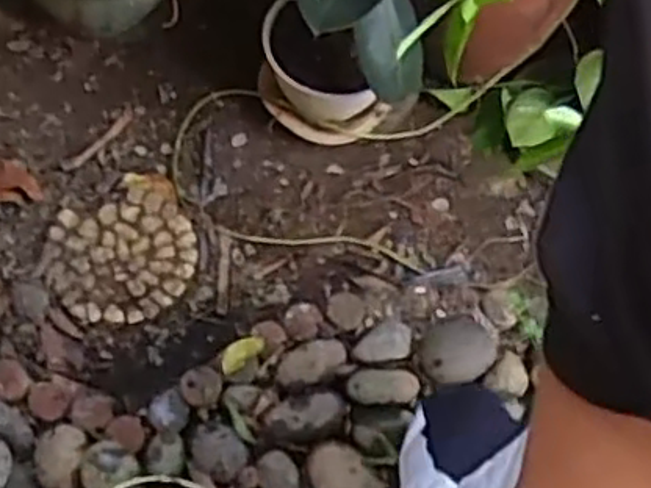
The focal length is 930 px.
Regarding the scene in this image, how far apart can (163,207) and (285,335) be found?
0.338m

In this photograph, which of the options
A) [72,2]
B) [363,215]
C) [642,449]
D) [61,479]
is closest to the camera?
[642,449]

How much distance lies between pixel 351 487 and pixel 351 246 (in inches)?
17.28

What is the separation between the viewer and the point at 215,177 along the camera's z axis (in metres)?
1.603

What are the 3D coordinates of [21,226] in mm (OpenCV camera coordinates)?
(-499, -28, 1486)

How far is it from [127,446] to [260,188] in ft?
1.684

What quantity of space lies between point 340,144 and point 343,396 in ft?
1.553

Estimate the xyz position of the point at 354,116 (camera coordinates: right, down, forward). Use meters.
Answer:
(0.048, -0.215, 1.571)

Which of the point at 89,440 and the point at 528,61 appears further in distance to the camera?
the point at 528,61

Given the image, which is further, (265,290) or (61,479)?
(265,290)

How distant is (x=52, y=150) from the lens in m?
1.584

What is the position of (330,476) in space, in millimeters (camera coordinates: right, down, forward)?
(5, 303, 1259)

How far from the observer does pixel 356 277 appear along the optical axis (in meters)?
1.535

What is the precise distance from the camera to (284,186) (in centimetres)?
157.9

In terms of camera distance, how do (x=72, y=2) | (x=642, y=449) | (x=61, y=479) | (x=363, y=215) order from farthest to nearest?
(x=363, y=215), (x=72, y=2), (x=61, y=479), (x=642, y=449)

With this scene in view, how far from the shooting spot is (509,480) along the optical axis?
0.685m

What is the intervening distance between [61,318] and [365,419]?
49.4 cm

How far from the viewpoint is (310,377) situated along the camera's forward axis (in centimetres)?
132.6

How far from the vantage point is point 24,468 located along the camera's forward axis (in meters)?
1.231

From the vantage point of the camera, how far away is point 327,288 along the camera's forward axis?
1529 mm

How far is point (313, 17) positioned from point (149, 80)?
0.678m

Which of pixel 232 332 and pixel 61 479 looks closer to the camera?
pixel 61 479

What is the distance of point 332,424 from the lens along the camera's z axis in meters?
1.291
